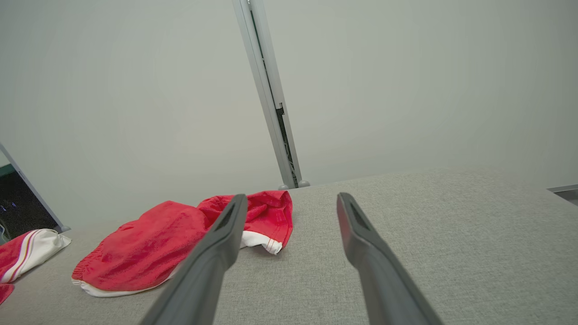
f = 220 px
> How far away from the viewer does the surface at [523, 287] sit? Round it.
18 centimeters
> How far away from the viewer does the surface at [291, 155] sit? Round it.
72 centimeters
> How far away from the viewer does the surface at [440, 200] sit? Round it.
32 centimeters
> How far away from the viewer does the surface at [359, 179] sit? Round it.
43 centimeters
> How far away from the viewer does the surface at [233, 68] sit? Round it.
62 centimeters
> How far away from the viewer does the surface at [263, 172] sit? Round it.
75 centimeters
